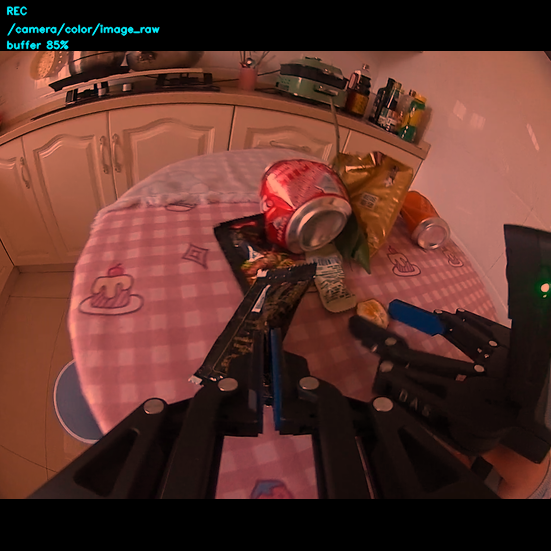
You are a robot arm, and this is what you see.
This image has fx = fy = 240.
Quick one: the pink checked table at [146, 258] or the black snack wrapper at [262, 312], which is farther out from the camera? the pink checked table
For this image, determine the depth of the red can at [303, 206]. 18.2 cm
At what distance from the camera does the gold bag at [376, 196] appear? 24.5 cm
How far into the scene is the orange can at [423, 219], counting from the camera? 27.2 cm
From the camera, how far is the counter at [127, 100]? 45.4 cm
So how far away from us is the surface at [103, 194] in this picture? 66.2 cm
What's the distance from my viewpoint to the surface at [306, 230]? 19.0 cm
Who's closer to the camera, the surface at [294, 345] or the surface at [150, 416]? the surface at [150, 416]
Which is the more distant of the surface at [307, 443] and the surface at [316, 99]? the surface at [316, 99]
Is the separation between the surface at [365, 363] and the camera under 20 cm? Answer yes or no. yes
